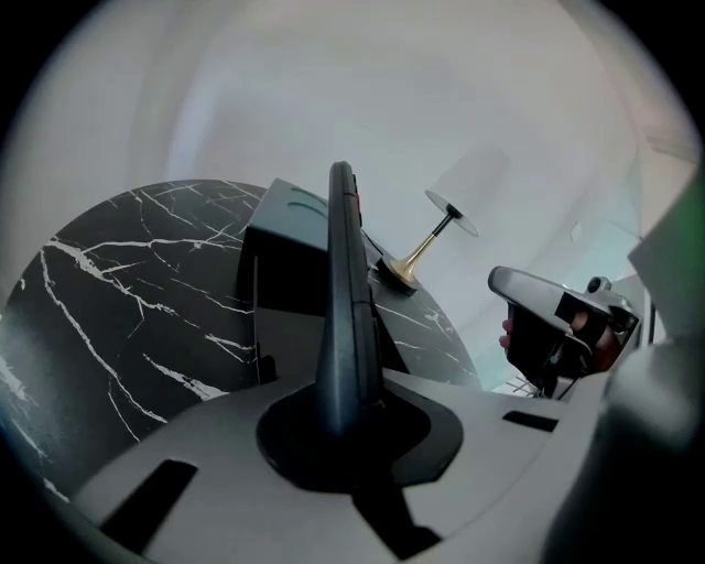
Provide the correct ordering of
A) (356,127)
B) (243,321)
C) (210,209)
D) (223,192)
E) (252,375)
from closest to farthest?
(252,375), (243,321), (210,209), (223,192), (356,127)

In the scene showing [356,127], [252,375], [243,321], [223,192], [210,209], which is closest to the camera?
[252,375]

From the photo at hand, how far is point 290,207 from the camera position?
217mm

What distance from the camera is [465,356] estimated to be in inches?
13.81

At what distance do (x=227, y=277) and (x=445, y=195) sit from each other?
37.6cm

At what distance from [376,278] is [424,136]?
0.466 meters

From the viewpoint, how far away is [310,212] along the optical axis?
24.5 centimetres

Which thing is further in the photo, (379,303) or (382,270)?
(382,270)

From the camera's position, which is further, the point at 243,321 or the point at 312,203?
the point at 312,203

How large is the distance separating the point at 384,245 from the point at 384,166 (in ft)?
0.869

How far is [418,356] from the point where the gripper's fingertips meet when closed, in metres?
0.186

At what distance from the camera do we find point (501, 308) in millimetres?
681

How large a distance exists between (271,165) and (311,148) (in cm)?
15.0

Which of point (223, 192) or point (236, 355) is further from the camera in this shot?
point (223, 192)

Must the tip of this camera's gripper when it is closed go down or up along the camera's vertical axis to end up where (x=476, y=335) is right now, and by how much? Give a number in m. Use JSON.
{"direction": "down", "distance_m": 0.242}

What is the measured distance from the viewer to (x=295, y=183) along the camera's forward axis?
495 mm

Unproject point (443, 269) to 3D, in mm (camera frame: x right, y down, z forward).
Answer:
(359, -52, 609)

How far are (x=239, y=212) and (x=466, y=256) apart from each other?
725mm

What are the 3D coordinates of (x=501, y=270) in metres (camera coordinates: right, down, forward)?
(0.128, -0.010, 0.114)

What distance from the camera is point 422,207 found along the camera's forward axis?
1.668 feet

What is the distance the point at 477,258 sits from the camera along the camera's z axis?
573 mm

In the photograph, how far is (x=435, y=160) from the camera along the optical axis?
0.420 meters

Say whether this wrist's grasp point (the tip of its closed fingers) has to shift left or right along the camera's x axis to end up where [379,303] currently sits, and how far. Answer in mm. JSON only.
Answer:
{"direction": "right", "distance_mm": 42}

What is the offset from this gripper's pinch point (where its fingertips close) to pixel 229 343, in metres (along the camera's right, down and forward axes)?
(-0.112, -0.002, 0.008)

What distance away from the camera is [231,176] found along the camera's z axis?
18.80 inches

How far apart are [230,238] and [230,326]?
0.465 ft

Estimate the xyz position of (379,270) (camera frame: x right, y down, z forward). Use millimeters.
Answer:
(67, -30, 408)
